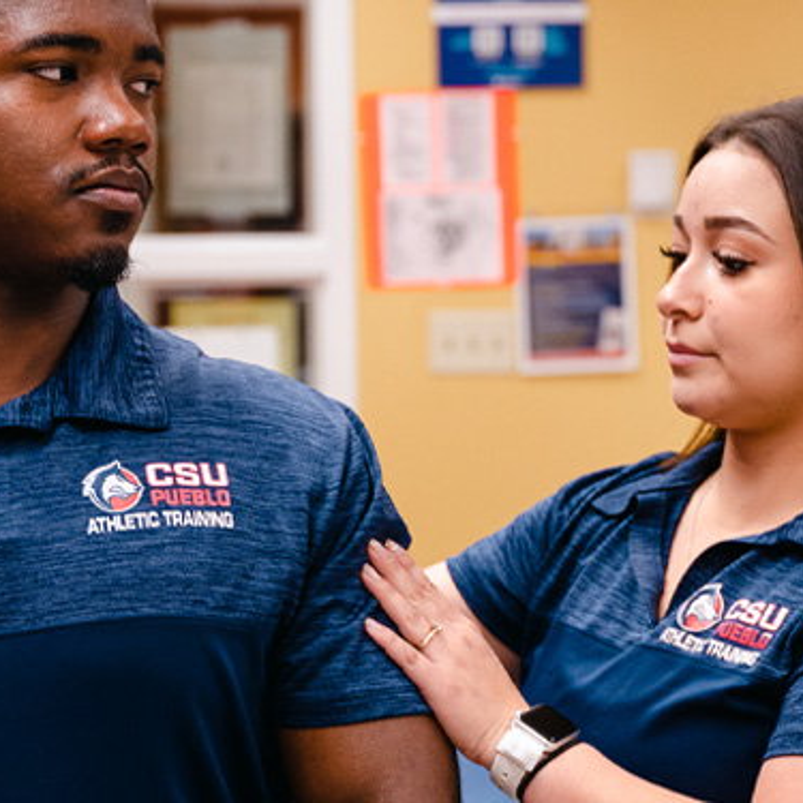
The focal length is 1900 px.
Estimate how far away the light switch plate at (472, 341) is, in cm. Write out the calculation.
Edge pixels: (428, 341), (516, 341)
Actual size: about 15.7 cm
Size in the image = 516 - 428 = 88 px
Distance = focal length * actual size / size in the image = 1900 * 15.7 / 88 = 339.0 cm
